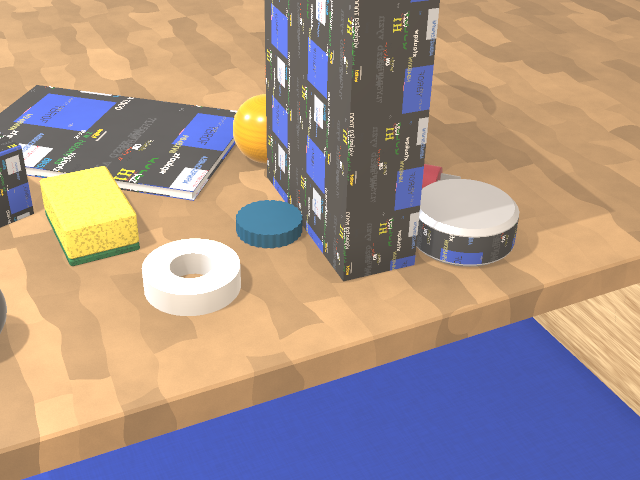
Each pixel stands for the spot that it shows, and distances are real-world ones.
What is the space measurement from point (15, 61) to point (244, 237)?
0.466 metres

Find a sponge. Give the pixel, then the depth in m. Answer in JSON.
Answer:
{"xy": [89, 215], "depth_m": 0.674}

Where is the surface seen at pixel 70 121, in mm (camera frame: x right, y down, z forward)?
(-244, -116, 864)

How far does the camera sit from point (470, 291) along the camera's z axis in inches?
26.03

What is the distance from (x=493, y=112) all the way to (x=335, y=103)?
14.08 inches

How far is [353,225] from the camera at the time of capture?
64.2 cm

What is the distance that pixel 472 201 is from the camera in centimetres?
70.2

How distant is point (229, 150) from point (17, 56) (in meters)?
0.348

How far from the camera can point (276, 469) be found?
1452 millimetres

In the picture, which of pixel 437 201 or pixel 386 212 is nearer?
pixel 386 212

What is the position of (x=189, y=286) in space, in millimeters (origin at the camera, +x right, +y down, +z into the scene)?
(-93, 33, 628)

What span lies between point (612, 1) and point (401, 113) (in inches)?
29.86

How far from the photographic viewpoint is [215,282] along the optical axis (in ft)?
2.074

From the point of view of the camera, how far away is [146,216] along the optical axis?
2.427 ft

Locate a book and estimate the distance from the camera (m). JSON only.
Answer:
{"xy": [120, 138], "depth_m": 0.836}

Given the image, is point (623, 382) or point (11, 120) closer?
point (11, 120)

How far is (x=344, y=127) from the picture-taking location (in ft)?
1.983

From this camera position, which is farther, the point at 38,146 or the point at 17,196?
the point at 38,146

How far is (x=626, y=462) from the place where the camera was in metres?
1.480
